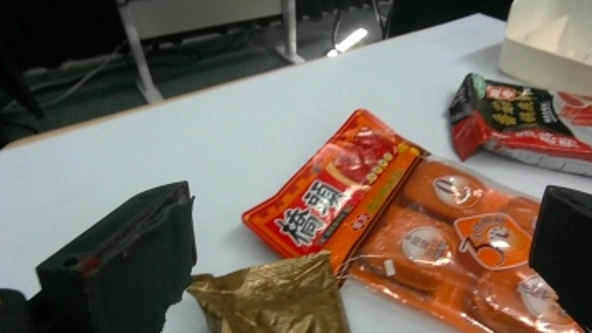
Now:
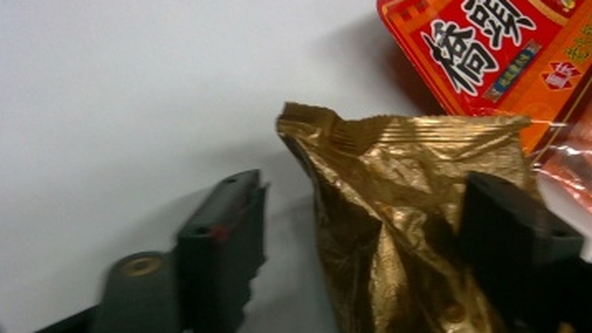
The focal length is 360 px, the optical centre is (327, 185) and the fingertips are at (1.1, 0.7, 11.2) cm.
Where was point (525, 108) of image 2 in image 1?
[336, 245]
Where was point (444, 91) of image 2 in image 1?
[286, 248]
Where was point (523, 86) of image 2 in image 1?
[338, 233]
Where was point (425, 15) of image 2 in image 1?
[279, 209]
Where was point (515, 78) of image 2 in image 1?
[335, 229]
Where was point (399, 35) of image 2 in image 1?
[256, 228]
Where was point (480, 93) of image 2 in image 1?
[313, 242]
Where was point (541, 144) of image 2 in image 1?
[344, 262]
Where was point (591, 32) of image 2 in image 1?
[383, 191]
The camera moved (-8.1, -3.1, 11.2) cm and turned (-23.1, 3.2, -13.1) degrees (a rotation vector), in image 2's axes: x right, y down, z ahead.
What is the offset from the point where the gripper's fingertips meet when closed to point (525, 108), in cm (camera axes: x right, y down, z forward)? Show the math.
Match in image 1: (336, 245)
Lens distortion: small
Without the rotation = (336, 245) rotated by (23.1, -3.2, 13.1) degrees = (319, 97)
Parallax in x = 319 - 525 = -206 px
Pixels from centre = 319 - 327 = -8 px
Depth = (focal length · move right - pixels from centre · move ahead) / parallax = (360 · (-8.1) - (-8) · 11.2) / (-206) = (-2916 - (-89.6)) / (-206) = -2826.4 / (-206) = 13.7 cm
Right of the camera = (x - centre x) · depth / focal length = (525 - 327) · 13.7 / 360 = 7.5 cm
Down from the camera = (y - centre y) · depth / focal length = (108 - 185) · 13.7 / 360 = -2.9 cm
From the fingertips = (right, down, depth) - fingertips = (7.5, -2.9, 13.7) - (1.1, 0.7, 11.2) = (6.4, -3.6, 2.5) cm
If I closed now, would that point be between the fingertips? no
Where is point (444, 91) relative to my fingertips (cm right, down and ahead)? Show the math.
Match in image 1: (286, 248)
Lens distortion: small
Without the rotation = (286, 248) rotated by (23.1, -3.2, 13.1) degrees = (268, 88)
Parallax in x = 268 - 444 = -176 px
Pixels from centre = 268 - 327 = -59 px
Depth = (focal length · move right - pixels from centre · move ahead) / parallax = (360 · (-8.1) - (-59) · 11.2) / (-176) = (-2916 - (-660.8)) / (-176) = -2255.2 / (-176) = 12.8 cm
Right of the camera = (x - centre x) · depth / focal length = (444 - 327) · 12.8 / 360 = 4.2 cm
Down from the camera = (y - centre y) · depth / focal length = (91 - 185) · 12.8 / 360 = -3.3 cm
From the fingertips = (right, down, depth) - fingertips = (4.2, -3.3, 12.8) - (1.1, 0.7, 11.2) = (3.1, -4.0, 1.6) cm
If I closed now, would that point be between the fingertips? no
